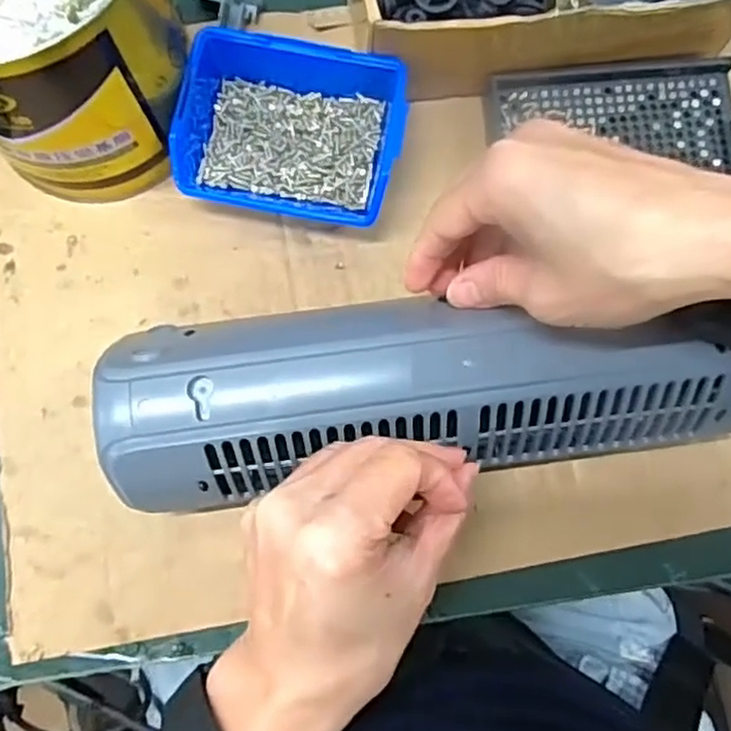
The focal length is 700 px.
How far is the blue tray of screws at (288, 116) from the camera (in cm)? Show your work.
Edges: (175, 107), (400, 152)
Physical span ≈ 11.9 cm
Apparent span = √((400 − 175)² + (152 − 107)²) = 229 px
Depth = focal length × physical span / apparent span = 700 × 11.9 / 229 = 36.4 cm
